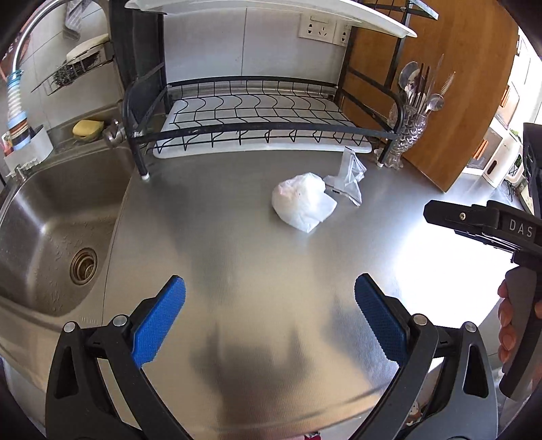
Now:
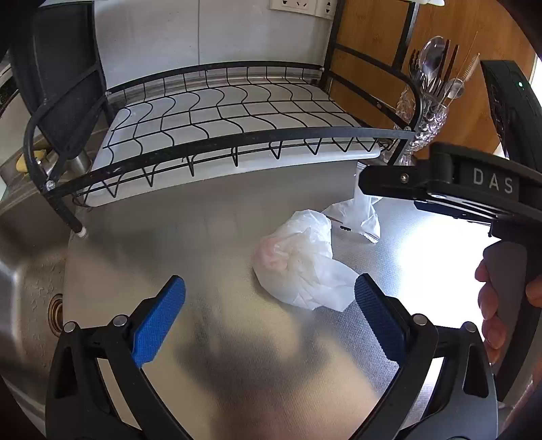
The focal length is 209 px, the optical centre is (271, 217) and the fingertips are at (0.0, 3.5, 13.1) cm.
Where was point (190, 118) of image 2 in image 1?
[236, 113]
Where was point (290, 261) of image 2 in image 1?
[295, 192]
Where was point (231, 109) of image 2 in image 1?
[265, 111]
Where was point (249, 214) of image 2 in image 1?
[272, 175]
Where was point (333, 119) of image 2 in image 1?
[336, 124]
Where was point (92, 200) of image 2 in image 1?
[164, 153]
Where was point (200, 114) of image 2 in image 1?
[243, 111]
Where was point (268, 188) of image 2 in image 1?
[286, 162]
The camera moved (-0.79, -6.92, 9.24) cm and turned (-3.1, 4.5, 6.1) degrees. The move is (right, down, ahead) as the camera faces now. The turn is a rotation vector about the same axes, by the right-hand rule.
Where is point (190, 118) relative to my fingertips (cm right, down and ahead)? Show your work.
Same point in image 1: (236, 113)
Lens distortion: too large to triangulate
Estimated depth ≈ 22.0 cm
Right of the camera ≈ -9.9 cm
Down from the camera ≈ -12.2 cm
From the fingertips = (right, down, depth) - fingertips = (-9.9, -12.2, 22.0) - (0.0, 3.5, 13.1) = (-9.9, -15.7, 8.9) cm
Between the fingers? no
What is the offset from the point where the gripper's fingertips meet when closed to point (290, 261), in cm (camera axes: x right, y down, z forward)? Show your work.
Same point in image 1: (295, 192)
Lens distortion: small
Without the rotation = (295, 192) rotated by (3.1, -4.5, -6.1) degrees = (275, 179)
Parallax in y = 179 - 261 = -82 px
Pixels from centre = 179 - 217 = -38 px
Depth = (focal length · move down - pixels from centre · move ahead) / parallax = (209 · (-6.92) - (-38) · 9.24) / (-82) = (-1446.28 - (-351.12)) / (-82) = -1095.16 / (-82) = 13.4 cm
Right of the camera = (x - centre x) · depth / focal length = (290 - 271) · 13.4 / 209 = 1.2 cm
Down from the camera = (y - centre y) · depth / focal length = (261 - 217) · 13.4 / 209 = 2.8 cm
From the fingertips = (right, down, depth) - fingertips = (1.2, 2.8, 13.4) - (0.0, 3.5, 13.1) = (1.2, -0.7, 0.3) cm
Between the fingers? yes
